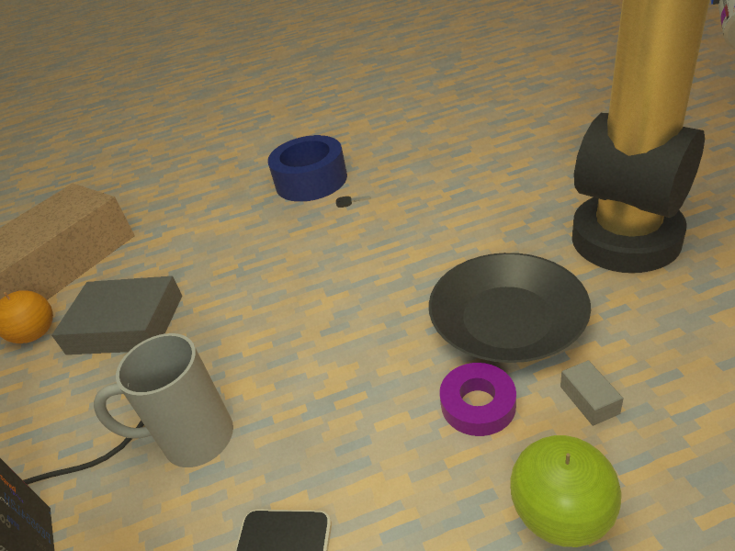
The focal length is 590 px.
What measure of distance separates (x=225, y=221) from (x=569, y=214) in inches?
18.73

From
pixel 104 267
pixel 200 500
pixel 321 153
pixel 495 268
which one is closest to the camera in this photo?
pixel 200 500

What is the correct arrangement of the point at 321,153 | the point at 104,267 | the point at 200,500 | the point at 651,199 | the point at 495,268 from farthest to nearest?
the point at 321,153, the point at 104,267, the point at 495,268, the point at 651,199, the point at 200,500

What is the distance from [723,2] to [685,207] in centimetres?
26.0

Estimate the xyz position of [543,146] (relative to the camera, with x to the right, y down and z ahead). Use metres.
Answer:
(0.263, -0.193, 0.879)

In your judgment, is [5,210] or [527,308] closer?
[527,308]

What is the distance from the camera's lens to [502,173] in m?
0.842

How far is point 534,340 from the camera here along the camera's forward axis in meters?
0.594

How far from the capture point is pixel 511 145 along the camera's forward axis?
35.27 inches

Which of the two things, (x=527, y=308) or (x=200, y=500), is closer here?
(x=200, y=500)

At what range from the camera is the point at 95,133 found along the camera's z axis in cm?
118.2

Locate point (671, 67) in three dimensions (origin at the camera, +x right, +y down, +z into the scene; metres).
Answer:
(0.270, -0.185, 0.523)

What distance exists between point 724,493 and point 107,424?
0.516 m

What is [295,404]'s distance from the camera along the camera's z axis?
58.4 centimetres

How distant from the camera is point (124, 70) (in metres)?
1.455

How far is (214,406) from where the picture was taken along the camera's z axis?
0.533 meters

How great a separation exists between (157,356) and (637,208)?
1.652ft

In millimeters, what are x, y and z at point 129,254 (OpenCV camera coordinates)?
(-337, -29, 832)

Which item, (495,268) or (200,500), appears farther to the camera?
(495,268)

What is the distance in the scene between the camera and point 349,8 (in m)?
1.552

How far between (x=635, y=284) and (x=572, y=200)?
170mm

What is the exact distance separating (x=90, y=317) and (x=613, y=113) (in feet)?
1.999

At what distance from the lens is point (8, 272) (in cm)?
72.8
